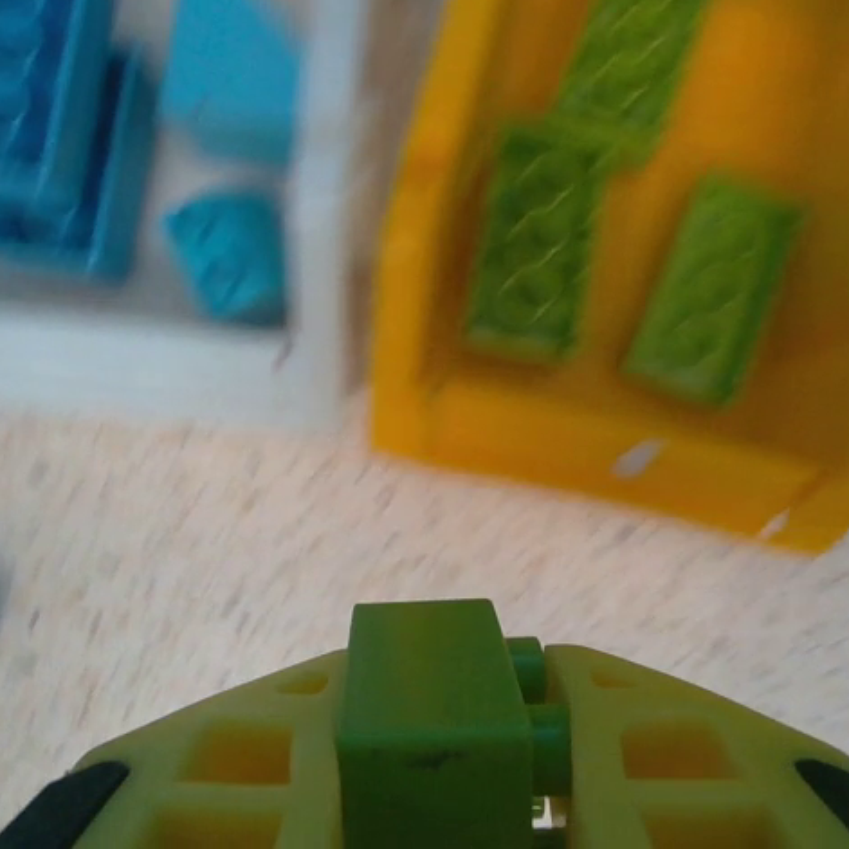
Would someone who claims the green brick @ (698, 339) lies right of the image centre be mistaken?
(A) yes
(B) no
(B)
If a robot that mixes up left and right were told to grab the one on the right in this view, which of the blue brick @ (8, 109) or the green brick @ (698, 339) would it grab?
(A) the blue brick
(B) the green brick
(A)
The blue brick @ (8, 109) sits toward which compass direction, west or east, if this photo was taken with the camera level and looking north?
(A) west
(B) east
(A)
